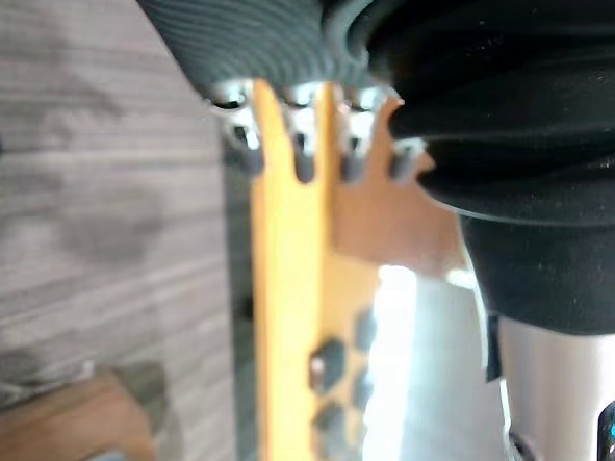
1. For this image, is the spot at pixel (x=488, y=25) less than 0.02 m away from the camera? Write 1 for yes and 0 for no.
0
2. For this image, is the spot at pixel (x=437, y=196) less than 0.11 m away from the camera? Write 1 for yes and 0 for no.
1
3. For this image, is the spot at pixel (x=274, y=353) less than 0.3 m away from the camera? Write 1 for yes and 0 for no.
0
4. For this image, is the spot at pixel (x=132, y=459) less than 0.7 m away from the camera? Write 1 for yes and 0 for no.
1
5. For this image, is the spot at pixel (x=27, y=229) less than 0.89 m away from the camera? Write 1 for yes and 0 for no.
1
